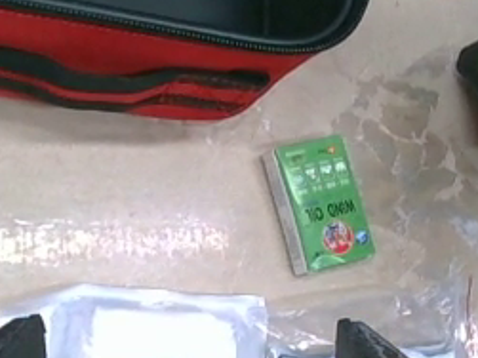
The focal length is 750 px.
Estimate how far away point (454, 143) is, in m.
0.385
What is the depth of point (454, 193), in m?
0.379
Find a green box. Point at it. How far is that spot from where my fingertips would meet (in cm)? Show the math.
Where the fingertips would meet: at (188, 332), depth ≈ 14.8 cm
Green box: at (313, 183), depth ≈ 33.0 cm
Ahead = object depth − fingertip depth = 33.0 − 14.8 = 18.2 cm
Right of the fingertips ≈ 4.5 cm
Down from the fingertips ≈ -3.6 cm
Straight-line distance = √(ahead² + right² + down²) = √(18.2² + 4.5² + (-3.6)²) = 19.1 cm
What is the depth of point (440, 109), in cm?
38.5
